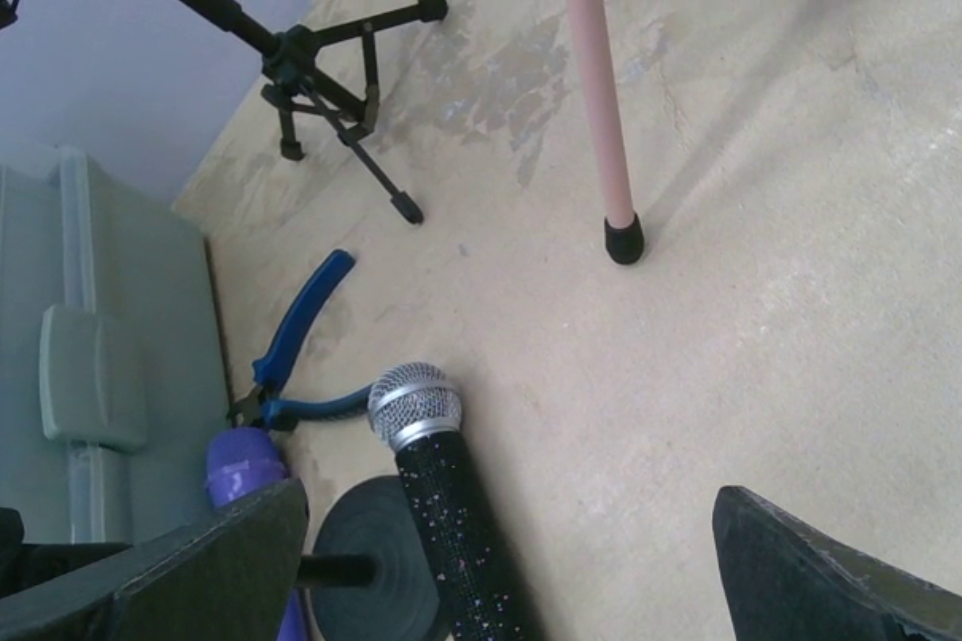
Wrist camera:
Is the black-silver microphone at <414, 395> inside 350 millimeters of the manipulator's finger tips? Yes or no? Yes.
